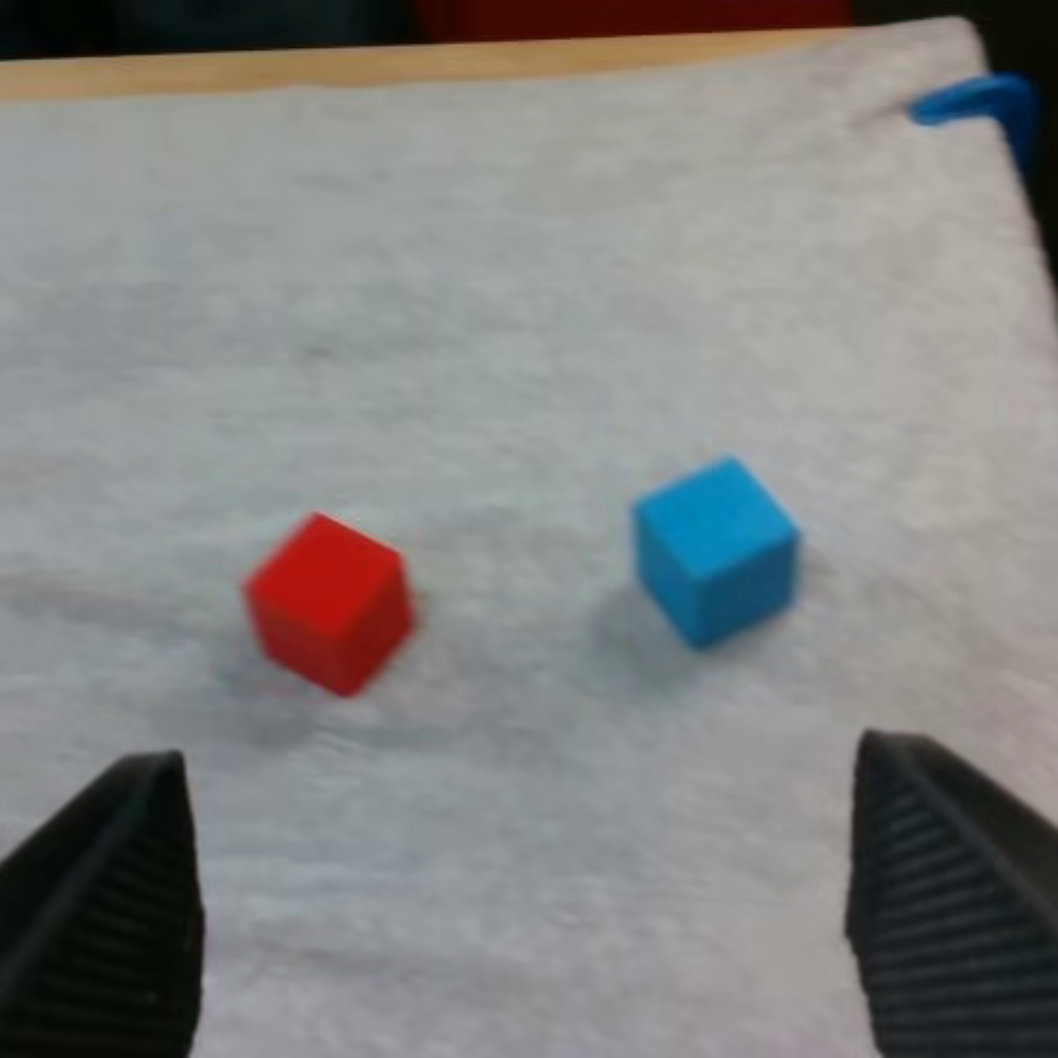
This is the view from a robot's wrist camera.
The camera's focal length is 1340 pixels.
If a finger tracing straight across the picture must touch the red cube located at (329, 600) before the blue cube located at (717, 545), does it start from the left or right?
Left.
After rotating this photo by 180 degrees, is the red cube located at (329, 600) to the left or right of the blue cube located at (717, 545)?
Right.
